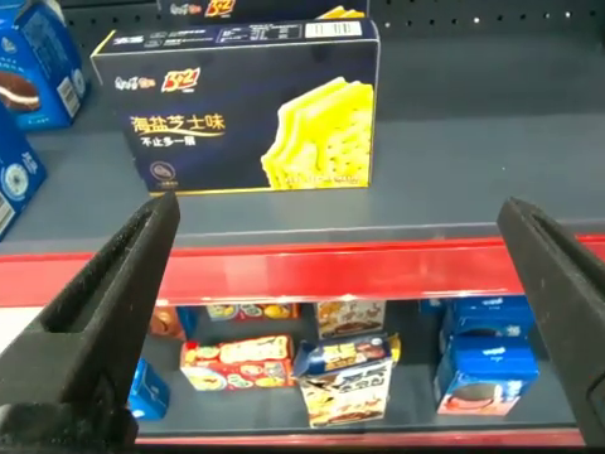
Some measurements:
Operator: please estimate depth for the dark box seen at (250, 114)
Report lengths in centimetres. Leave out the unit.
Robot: 25.4
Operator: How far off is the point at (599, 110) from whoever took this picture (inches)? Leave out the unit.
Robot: 13.5
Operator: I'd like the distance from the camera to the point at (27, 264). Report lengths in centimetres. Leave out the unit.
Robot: 27.4
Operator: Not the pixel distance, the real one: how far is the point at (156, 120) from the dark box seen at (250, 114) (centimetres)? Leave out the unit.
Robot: 5.8
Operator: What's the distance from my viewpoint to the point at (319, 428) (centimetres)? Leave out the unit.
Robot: 56.6
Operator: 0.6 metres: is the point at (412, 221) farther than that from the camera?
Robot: No
